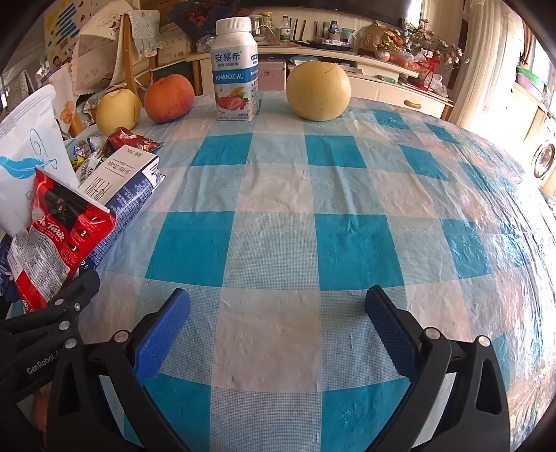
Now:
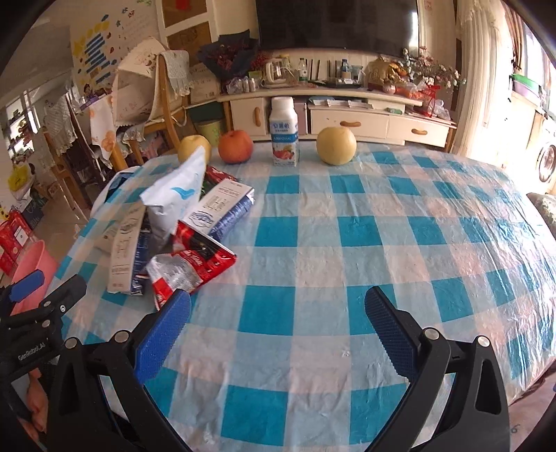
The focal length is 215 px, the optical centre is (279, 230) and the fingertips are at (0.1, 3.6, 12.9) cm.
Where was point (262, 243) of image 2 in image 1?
[160, 268]
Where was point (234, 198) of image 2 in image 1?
[121, 178]
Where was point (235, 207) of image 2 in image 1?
[116, 196]
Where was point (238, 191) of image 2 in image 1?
[132, 164]
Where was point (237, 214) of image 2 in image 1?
[123, 211]
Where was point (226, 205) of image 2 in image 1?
[106, 194]
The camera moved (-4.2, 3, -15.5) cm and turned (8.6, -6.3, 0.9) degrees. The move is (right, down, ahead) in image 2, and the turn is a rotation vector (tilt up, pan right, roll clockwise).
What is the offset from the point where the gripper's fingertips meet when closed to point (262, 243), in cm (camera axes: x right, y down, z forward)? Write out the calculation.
Same point in image 1: (160, 268)
Lens distortion: too large to triangulate
Estimated depth ≈ 28.0 cm
Right of the camera = (x - centre x) * depth / focal length = (262 - 279) * 28.0 / 215 = -2.2 cm
Down from the camera = (y - centre y) * depth / focal length = (243 - 230) * 28.0 / 215 = 1.7 cm
From the fingertips = (right, down, depth) - fingertips = (-2.2, 1.7, 28.0) - (0.1, 3.6, 12.9) = (-2.3, -1.9, 15.1) cm
Would closing now pinch that exact spot? no
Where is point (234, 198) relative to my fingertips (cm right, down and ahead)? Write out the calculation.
Same point in image 1: (121, 178)
Lens distortion: too large to triangulate
Estimated depth ≈ 30.4 cm
Right of the camera ≈ -6.6 cm
Down from the camera ≈ -4.7 cm
From the fingertips = (right, down, depth) - fingertips = (-6.6, -4.7, 30.4) - (0.1, 3.6, 12.9) = (-6.7, -8.3, 17.5) cm
Would closing now pinch that exact spot? no
